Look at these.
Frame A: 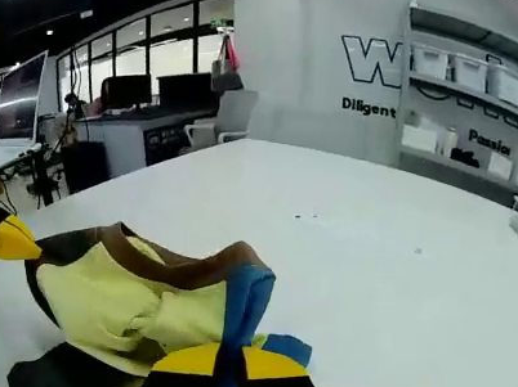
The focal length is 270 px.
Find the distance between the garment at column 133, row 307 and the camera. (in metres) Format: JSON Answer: {"result_m": 0.13}
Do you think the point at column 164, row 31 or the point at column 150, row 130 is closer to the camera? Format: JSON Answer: {"result": "point at column 150, row 130"}
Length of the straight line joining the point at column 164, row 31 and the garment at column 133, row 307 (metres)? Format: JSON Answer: {"result_m": 4.50}
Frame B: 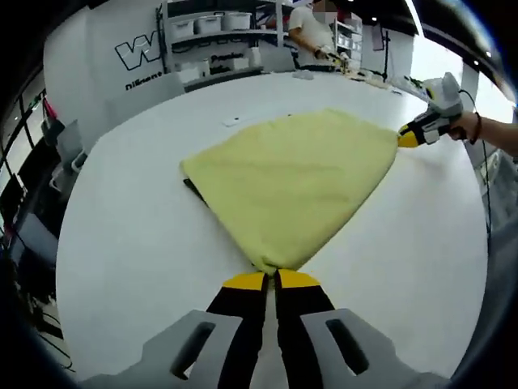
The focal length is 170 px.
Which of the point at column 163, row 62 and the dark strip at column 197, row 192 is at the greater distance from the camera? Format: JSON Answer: {"result": "point at column 163, row 62"}
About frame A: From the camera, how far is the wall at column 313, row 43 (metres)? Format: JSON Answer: {"result_m": 2.35}
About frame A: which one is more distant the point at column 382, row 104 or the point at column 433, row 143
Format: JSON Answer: {"result": "point at column 382, row 104"}
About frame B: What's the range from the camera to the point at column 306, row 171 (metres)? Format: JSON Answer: {"result_m": 0.20}
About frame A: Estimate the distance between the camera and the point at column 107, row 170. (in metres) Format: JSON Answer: {"result_m": 2.30}
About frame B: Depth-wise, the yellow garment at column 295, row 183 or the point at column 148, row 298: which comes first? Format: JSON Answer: {"result": "point at column 148, row 298"}
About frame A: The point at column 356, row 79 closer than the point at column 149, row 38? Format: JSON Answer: {"result": true}
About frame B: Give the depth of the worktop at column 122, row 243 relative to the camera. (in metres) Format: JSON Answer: {"result_m": 0.15}
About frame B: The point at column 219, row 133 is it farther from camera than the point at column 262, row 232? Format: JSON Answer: {"result": true}
